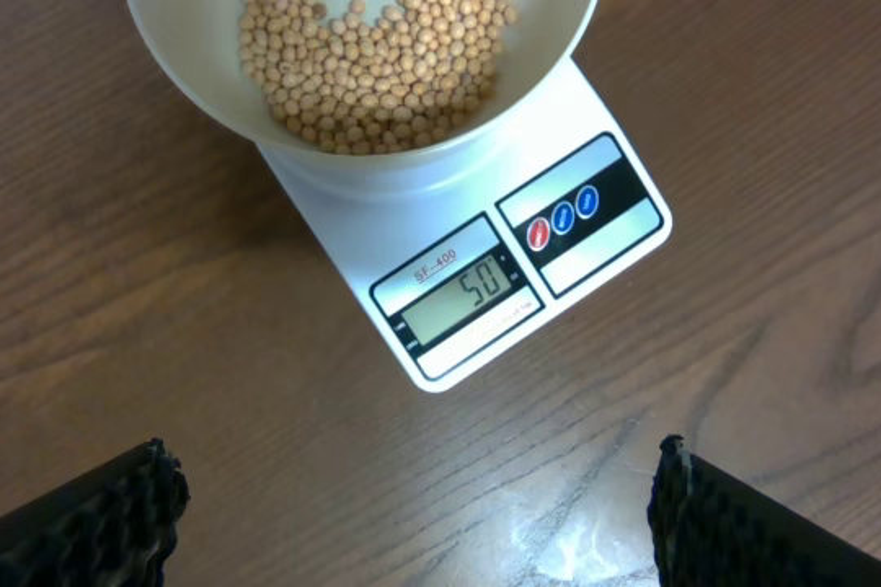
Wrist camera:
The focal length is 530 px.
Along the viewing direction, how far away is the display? 10.0 inches
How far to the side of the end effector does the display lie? Right by 1.1 inches
